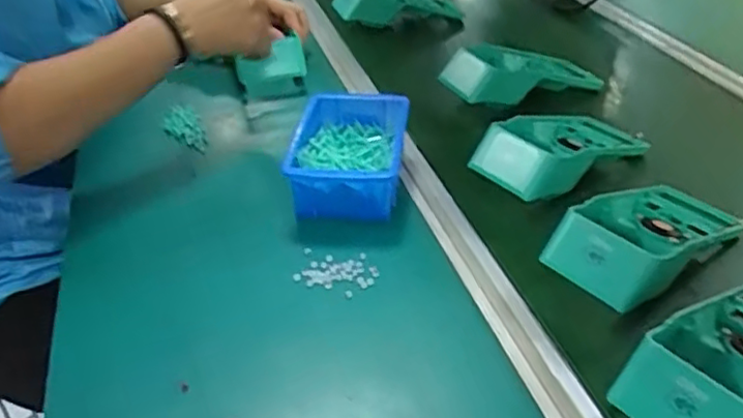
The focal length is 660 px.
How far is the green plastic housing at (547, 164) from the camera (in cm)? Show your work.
Edges: (474, 151), (647, 151)
Real size ≈ 16.9 cm
Size in pixels = 647 - 474 = 173 px
Depth = focal length × real size / size in pixels = 660 × 16.9 / 173 = 64.5 cm
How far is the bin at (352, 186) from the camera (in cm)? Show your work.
Edges: (283, 161), (401, 161)
Real size ≈ 11.2 cm
Size in pixels = 401 - 283 = 118 px
Depth = focal length × real size / size in pixels = 660 × 11.2 / 118 = 62.6 cm
